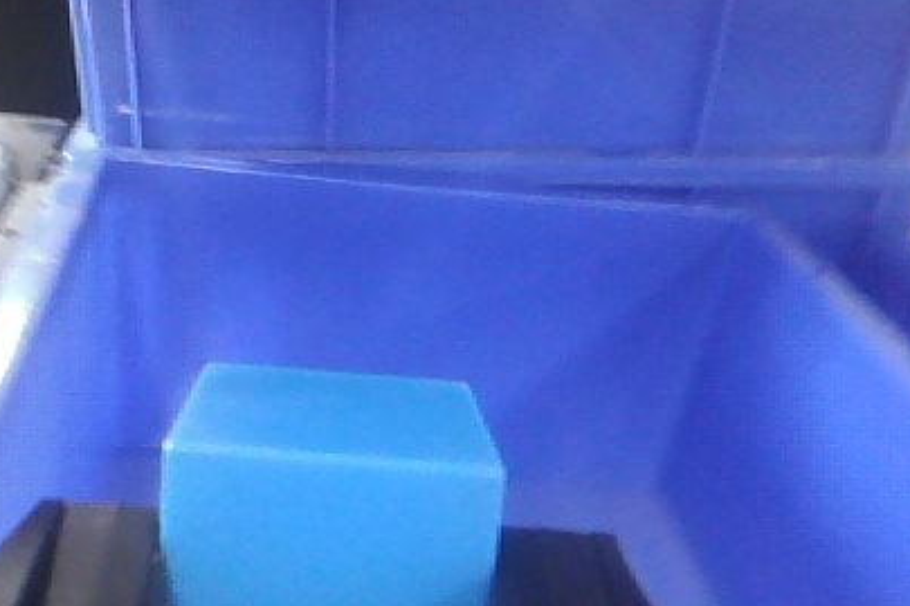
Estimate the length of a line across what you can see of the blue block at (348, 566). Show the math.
True size ~ 3.3 cm
Edges: (168, 554), (488, 577)
Size in the image = sqrt((488 - 168)**2 + (577 - 554)**2) = 321 px
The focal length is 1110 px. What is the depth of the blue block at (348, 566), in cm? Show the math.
Distance = focal length * true size / size in the image = 1110 * 3.3 / 321 = 11.4 cm
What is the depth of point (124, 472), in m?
0.599
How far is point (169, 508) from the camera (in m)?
0.112
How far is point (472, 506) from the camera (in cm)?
11.0
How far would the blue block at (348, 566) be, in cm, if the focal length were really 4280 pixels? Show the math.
Distance = focal length * true size / size in the image = 4280 * 3.3 / 321 = 44.0 cm
